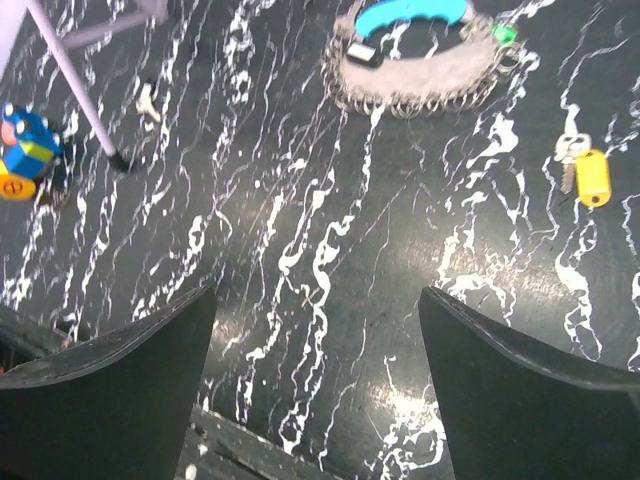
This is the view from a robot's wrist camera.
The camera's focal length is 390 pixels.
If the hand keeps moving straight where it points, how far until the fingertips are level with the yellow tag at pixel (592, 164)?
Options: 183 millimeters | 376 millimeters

183 millimeters

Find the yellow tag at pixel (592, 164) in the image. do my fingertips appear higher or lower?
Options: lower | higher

lower

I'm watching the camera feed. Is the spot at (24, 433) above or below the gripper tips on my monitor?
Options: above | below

below

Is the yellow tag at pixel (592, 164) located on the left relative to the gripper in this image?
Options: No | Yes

No

